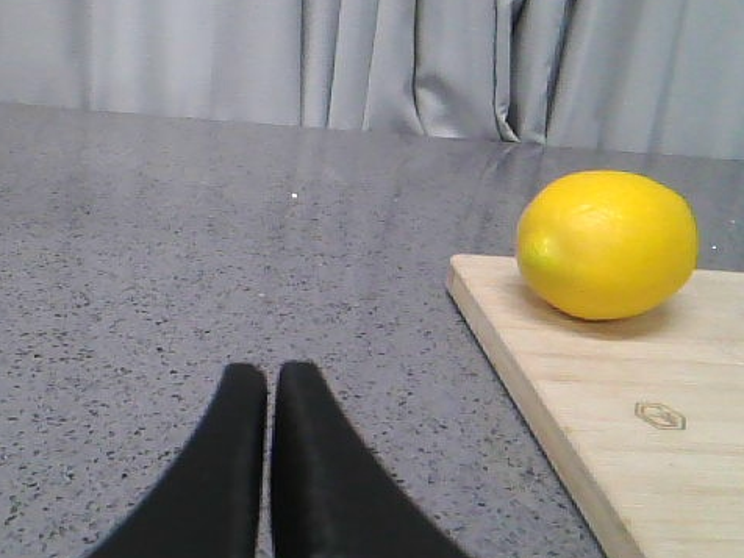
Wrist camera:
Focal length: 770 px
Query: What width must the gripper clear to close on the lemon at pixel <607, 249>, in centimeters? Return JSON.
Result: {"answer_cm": 7.3}
